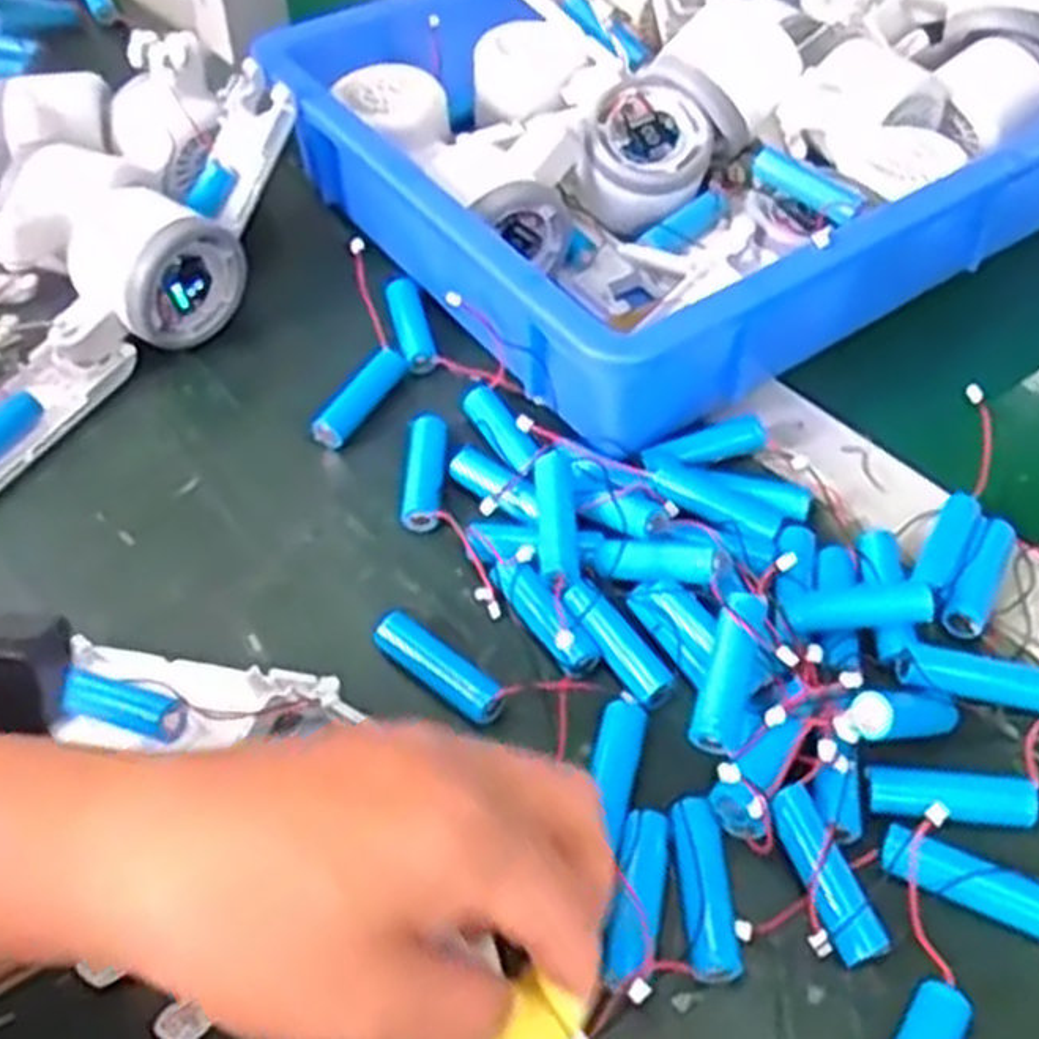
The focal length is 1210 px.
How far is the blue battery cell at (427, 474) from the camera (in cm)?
47.3
